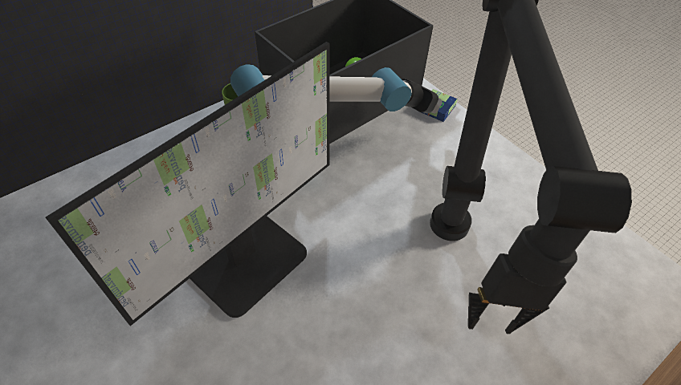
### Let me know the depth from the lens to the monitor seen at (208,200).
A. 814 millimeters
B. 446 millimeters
A

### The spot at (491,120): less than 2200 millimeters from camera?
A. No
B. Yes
B

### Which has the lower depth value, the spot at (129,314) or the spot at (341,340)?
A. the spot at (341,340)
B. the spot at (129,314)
B

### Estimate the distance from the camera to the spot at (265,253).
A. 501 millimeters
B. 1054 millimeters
B

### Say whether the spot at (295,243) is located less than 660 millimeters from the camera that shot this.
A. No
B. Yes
A

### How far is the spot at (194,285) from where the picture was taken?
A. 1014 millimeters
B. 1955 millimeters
A

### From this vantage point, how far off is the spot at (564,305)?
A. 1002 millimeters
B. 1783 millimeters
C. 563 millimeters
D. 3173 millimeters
A

